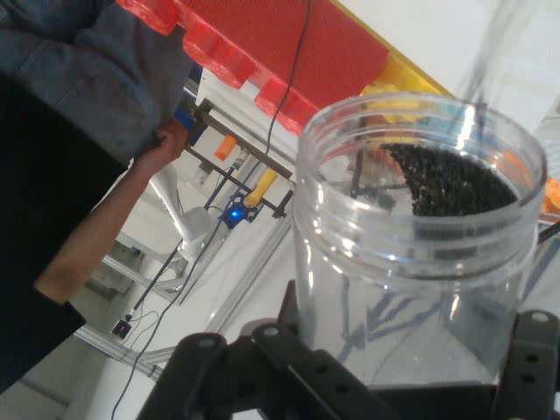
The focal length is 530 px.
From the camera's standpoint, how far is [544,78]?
1.577ft

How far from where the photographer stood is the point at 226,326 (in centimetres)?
260.7

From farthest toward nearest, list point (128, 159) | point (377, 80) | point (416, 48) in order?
point (128, 159), point (377, 80), point (416, 48)

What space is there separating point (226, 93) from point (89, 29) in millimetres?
741

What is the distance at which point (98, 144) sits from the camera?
0.962m

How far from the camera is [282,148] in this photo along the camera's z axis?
1.976 m

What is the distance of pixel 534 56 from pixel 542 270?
2.325 feet

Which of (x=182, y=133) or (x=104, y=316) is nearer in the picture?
(x=182, y=133)

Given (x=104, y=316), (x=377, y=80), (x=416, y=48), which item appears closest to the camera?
(x=416, y=48)

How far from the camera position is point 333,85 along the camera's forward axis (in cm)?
84.8

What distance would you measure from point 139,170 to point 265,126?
806 millimetres

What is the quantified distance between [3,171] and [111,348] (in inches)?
74.76

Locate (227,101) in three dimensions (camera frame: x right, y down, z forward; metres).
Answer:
(-0.187, -0.365, 1.802)

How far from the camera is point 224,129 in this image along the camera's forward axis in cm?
207.5

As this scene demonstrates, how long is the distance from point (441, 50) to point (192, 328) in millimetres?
2634

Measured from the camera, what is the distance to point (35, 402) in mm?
4382

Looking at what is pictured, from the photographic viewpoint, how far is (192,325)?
2.989 meters

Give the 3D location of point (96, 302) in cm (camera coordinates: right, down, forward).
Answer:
(-185.8, 93.3, 532.0)

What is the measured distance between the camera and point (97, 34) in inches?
38.02

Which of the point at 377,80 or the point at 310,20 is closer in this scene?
the point at 310,20

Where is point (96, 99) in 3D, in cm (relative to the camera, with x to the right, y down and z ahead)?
(-32.7, -19.3, 93.8)

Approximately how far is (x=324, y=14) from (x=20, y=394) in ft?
14.870

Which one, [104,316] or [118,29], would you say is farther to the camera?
[104,316]
